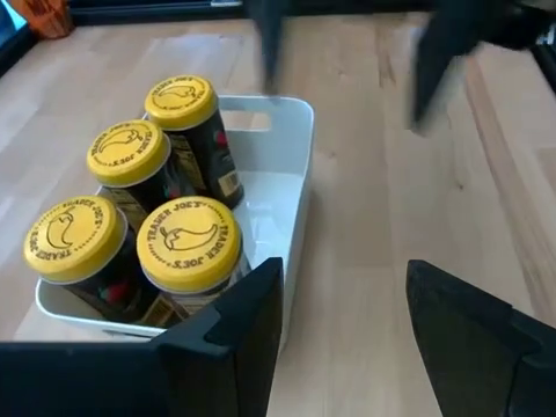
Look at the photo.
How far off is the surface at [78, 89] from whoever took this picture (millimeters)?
about 507 millimeters
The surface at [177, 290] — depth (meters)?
about 0.174 meters
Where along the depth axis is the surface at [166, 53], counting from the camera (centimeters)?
about 54.2 centimeters
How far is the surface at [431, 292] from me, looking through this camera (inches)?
about 3.3 inches
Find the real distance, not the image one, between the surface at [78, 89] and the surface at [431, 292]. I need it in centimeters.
about 54.5 centimeters
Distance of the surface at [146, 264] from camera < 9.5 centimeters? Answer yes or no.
no
